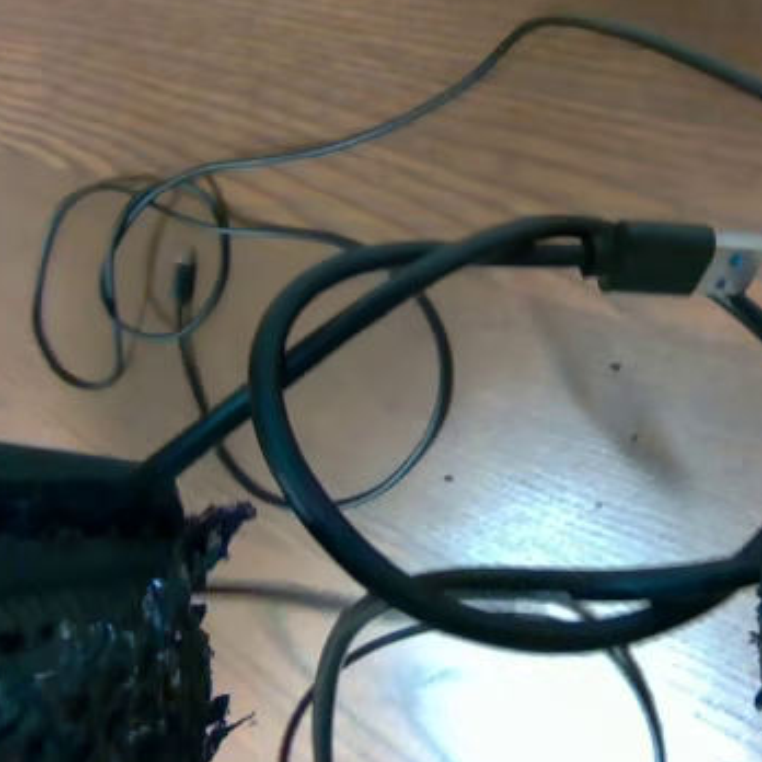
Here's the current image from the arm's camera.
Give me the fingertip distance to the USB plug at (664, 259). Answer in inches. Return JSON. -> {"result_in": 2.9}
